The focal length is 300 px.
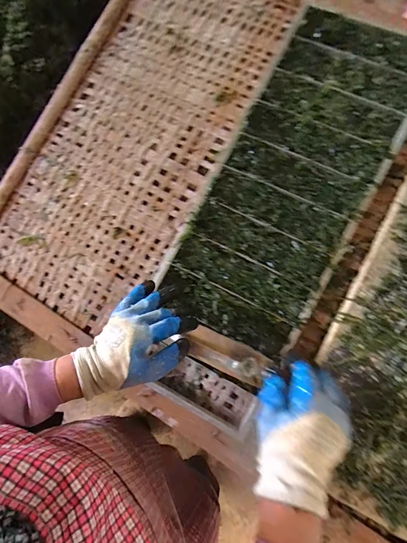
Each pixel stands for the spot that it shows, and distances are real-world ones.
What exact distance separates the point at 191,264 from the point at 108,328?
0.19 m

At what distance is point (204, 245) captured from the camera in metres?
0.51

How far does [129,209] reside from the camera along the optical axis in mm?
542

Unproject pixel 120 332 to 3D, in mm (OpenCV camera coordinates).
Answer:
(-105, 78, 362)

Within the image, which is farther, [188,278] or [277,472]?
[188,278]

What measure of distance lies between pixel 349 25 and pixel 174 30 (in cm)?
30.8

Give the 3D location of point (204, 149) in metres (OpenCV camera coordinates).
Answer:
(-0.001, -0.222, 0.557)

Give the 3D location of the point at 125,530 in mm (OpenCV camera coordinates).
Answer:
(-65, 214, 232)

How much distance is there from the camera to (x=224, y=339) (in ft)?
1.56

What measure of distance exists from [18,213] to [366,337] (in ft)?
2.19

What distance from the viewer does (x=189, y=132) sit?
0.56m

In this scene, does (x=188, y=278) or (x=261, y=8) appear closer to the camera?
(x=188, y=278)

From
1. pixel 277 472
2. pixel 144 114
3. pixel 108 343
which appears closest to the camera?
pixel 277 472

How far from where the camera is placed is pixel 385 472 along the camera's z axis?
44.6cm

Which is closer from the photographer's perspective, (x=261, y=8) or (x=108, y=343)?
(x=108, y=343)

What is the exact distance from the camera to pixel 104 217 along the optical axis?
0.55 metres

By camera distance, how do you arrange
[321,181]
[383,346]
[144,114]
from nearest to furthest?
[383,346] < [321,181] < [144,114]

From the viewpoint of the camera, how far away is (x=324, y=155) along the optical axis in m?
0.52

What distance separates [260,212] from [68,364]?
0.37 meters

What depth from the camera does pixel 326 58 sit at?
54.7cm

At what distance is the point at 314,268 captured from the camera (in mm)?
487

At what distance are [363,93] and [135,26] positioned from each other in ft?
1.48

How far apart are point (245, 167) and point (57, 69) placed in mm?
582
